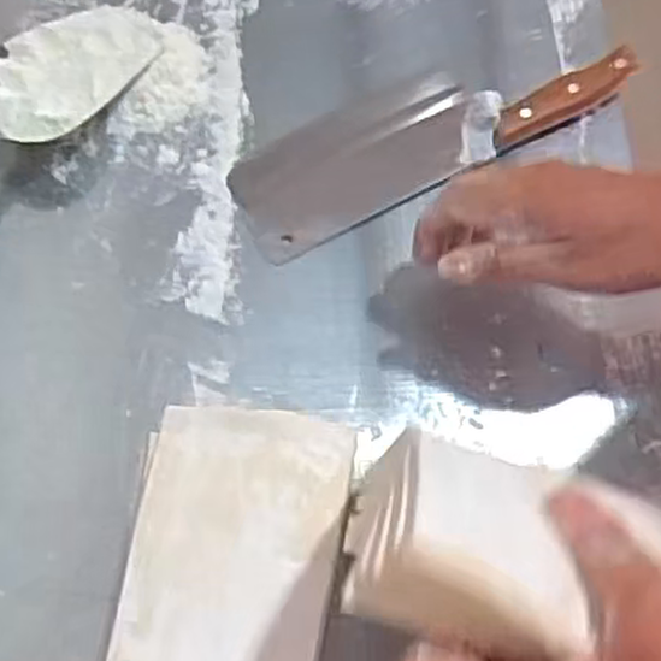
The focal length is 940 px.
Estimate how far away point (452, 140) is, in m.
0.667
